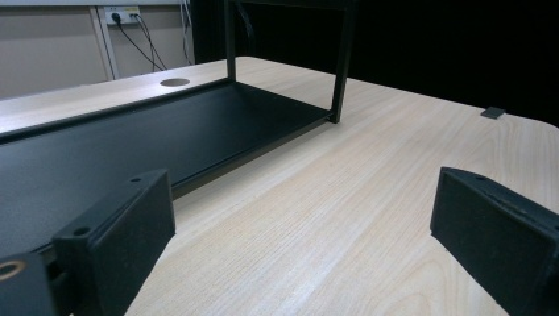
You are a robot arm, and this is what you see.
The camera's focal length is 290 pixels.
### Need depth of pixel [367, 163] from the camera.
264 mm.

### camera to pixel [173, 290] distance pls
Roughly 148 mm from the viewpoint.

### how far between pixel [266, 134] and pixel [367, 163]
The distance is about 103 mm.

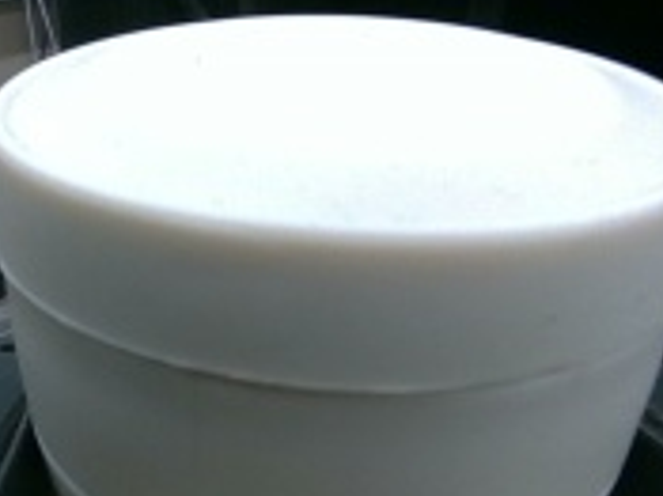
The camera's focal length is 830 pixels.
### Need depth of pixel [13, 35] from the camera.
1728 mm.

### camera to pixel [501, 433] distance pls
Roughly 55 mm from the viewpoint.

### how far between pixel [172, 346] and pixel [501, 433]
The distance is about 23 mm.

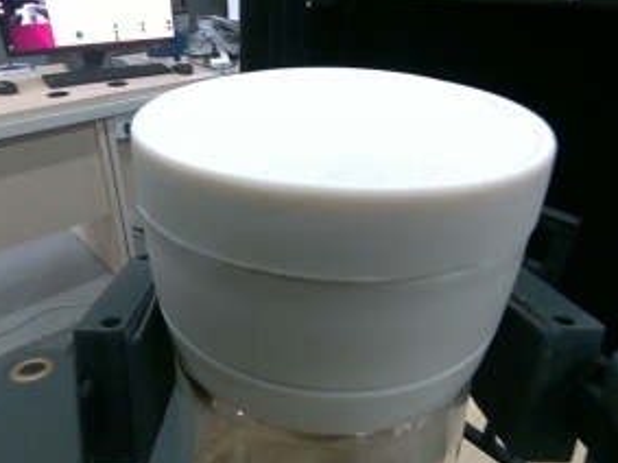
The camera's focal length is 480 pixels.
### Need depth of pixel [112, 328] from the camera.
69 mm.

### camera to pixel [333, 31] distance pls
Roughly 1294 mm from the viewpoint.

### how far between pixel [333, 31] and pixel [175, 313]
The distance is about 1351 mm.

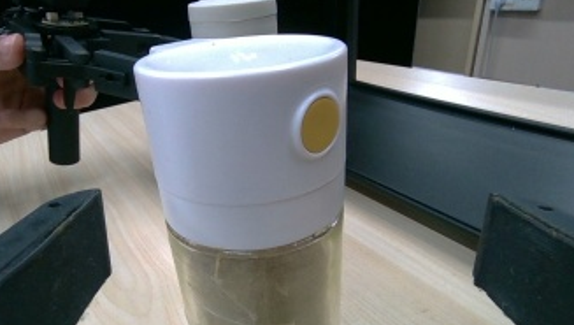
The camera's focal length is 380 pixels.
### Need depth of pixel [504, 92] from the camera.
513 mm.

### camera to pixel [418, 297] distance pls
Roughly 199 mm from the viewpoint.

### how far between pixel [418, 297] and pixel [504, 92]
The distance is about 409 mm.

